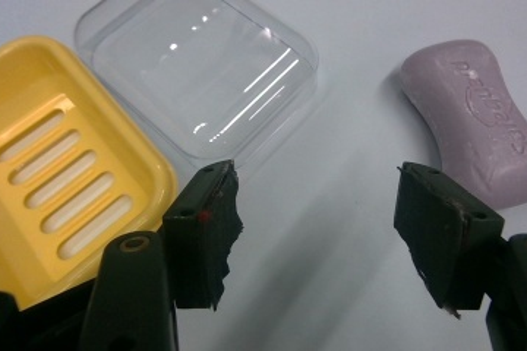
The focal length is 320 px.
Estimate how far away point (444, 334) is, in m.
0.15
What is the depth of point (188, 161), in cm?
17.7
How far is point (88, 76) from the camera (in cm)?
15.7
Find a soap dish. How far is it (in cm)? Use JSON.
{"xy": [47, 182], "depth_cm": 16.6}
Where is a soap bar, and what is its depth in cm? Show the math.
Position in the image: (480, 122)
Endpoints: (430, 47), (521, 203)
Apparent size = √((521 - 430)² + (203 - 47)²) = 181 px
Real size ≈ 8.9 cm
Depth = focal length × real size / apparent size = 320 × 8.9 / 181 = 15.7 cm
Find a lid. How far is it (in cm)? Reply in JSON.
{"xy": [198, 78], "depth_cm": 19.5}
